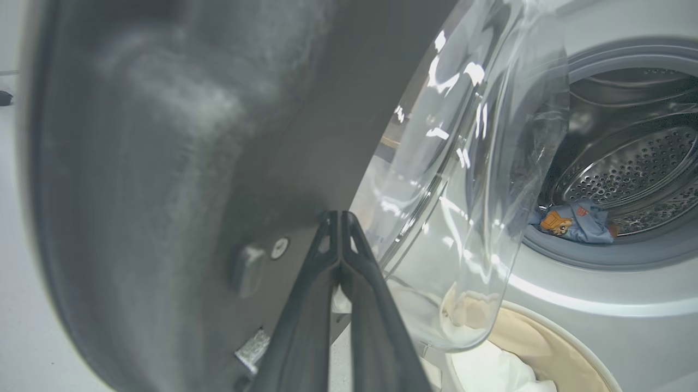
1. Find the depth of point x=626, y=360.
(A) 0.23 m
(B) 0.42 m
(B) 0.42 m
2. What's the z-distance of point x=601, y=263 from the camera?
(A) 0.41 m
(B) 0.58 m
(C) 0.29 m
(A) 0.41 m
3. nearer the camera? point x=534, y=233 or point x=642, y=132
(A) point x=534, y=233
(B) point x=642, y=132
(A) point x=534, y=233
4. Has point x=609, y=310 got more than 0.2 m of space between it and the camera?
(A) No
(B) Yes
(B) Yes
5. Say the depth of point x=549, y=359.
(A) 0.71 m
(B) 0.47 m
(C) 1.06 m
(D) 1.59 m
(B) 0.47 m
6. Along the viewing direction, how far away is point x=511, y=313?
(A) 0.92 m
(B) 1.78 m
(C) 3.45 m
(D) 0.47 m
(D) 0.47 m
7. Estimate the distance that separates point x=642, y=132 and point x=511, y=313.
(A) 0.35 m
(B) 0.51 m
(B) 0.51 m
